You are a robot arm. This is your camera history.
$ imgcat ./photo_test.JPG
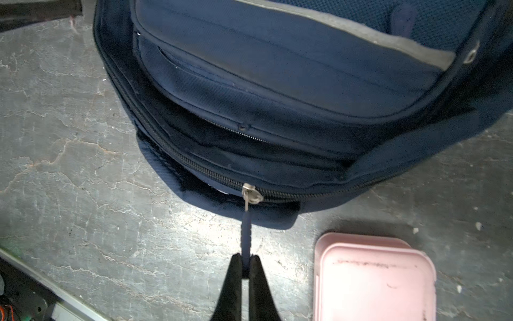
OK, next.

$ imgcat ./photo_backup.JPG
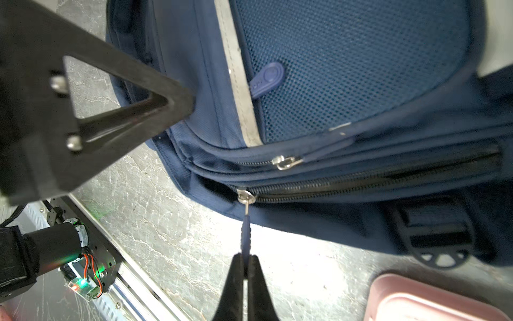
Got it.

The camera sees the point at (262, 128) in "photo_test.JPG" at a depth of thirteen centimetres.
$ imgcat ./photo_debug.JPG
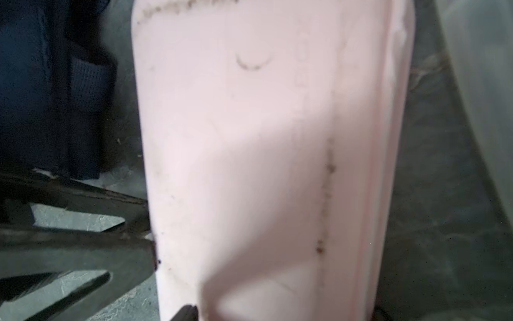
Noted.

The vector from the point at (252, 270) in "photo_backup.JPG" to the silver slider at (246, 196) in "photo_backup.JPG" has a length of five centimetres.
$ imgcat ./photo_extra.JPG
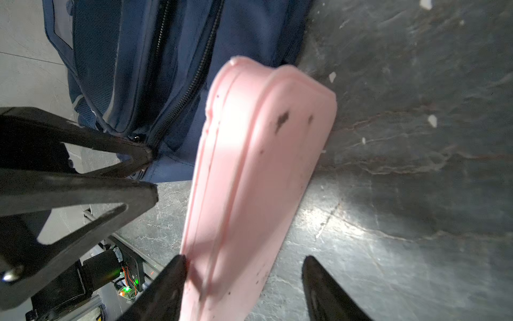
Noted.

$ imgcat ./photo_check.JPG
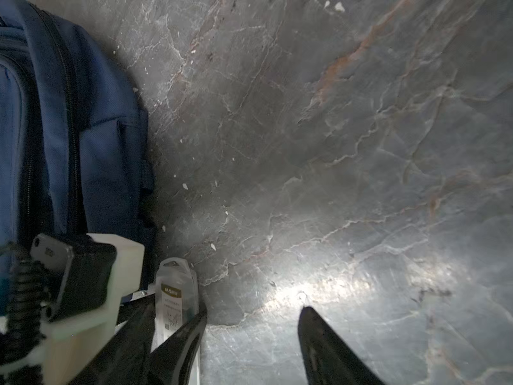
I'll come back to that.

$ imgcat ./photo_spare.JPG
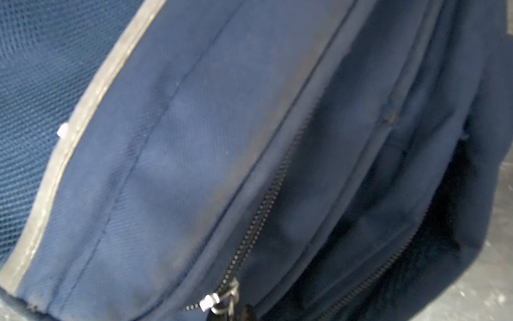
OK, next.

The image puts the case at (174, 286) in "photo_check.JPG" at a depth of nineteen centimetres.
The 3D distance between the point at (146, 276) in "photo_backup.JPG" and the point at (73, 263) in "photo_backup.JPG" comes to fourteen centimetres.
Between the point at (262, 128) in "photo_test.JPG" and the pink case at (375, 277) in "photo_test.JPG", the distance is fifteen centimetres.
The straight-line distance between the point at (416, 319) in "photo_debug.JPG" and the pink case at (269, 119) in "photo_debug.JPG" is eight centimetres.
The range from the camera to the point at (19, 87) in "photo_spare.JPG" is nine centimetres.
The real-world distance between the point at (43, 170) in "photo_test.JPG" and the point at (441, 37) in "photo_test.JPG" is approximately forty-three centimetres.
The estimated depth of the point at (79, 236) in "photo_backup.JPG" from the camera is twenty-nine centimetres.
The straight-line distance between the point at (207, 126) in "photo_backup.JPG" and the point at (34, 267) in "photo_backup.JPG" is thirty-four centimetres.
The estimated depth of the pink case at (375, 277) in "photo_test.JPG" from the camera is fifteen centimetres.
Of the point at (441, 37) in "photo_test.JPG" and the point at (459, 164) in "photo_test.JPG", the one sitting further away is the point at (459, 164) in "photo_test.JPG".
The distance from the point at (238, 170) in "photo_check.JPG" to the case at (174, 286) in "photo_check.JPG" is twelve centimetres.
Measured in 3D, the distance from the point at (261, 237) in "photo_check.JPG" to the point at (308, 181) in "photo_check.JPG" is five centimetres.
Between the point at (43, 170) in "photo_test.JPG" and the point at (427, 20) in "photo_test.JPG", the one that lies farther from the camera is the point at (43, 170) in "photo_test.JPG".
